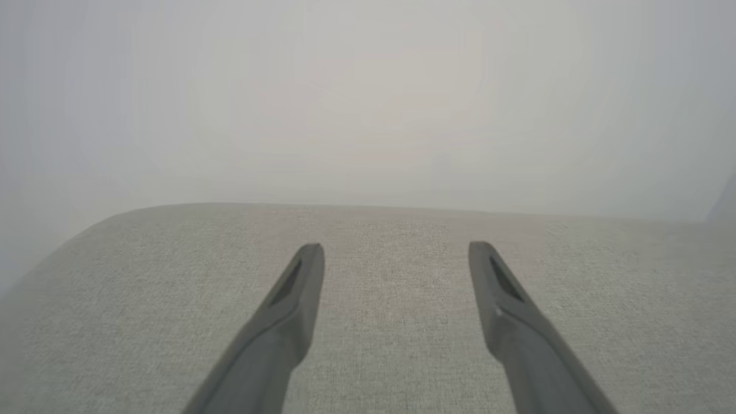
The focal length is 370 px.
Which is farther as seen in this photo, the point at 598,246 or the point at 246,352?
the point at 598,246

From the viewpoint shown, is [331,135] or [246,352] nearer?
[246,352]

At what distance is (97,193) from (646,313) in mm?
778

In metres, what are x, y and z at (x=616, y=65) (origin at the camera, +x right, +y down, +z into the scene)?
(0.384, -0.219, 0.518)

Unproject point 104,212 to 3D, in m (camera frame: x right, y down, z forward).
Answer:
(-0.449, 0.009, 0.666)

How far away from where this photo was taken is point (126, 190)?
645 millimetres

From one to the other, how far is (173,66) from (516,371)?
0.610 metres

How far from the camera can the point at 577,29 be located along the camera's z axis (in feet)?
1.623

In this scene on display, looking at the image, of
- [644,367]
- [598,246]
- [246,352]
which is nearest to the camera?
[246,352]

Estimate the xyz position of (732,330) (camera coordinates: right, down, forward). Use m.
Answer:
(0.278, 0.096, 0.250)

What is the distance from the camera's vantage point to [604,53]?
509mm

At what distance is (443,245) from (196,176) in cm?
45.7

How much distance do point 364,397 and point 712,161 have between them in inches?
29.74

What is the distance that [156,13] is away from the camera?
50.6 centimetres

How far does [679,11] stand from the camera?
0.475m

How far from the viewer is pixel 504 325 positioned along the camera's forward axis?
3.02 inches

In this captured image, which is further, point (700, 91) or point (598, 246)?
point (700, 91)

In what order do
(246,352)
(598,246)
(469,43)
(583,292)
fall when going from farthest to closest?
(469,43) > (598,246) > (583,292) > (246,352)

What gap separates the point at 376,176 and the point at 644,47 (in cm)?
46.1

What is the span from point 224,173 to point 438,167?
13.94 inches

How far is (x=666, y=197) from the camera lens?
631 millimetres

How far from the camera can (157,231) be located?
397 mm

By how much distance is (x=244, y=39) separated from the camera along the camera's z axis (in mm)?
519
